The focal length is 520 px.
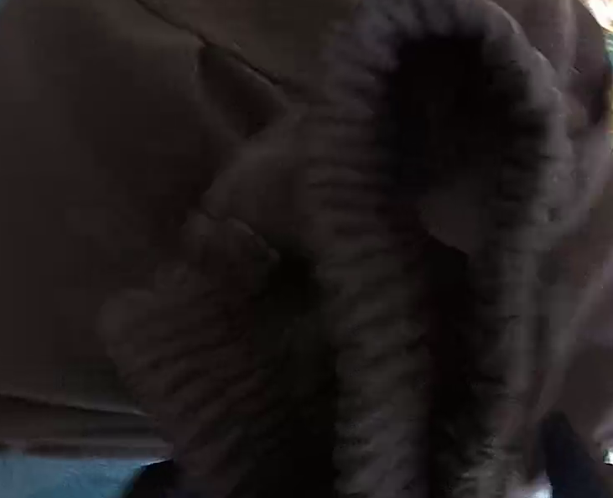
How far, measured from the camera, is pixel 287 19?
187mm

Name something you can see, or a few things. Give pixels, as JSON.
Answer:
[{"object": "elastic waistband", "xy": [418, 289]}]

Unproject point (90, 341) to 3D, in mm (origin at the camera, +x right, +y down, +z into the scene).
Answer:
(-69, 28, 151)

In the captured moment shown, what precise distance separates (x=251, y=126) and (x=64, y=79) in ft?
0.23

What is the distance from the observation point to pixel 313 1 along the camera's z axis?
0.19 m

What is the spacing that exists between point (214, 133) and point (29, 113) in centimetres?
6.7

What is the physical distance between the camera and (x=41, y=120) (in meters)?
0.16

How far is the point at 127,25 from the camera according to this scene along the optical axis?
167mm

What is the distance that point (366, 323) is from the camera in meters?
0.08

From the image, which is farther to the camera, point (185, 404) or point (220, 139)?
point (220, 139)

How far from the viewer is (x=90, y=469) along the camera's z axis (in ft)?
0.52

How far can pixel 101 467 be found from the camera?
159mm

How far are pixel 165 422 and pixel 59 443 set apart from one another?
84 millimetres

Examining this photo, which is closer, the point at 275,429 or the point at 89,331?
the point at 275,429

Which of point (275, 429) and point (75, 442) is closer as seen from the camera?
point (275, 429)

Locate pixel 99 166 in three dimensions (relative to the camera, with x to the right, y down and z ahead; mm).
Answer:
(-69, -27, 161)

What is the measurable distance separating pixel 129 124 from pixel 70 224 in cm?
3.8

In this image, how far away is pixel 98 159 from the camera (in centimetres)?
16.1
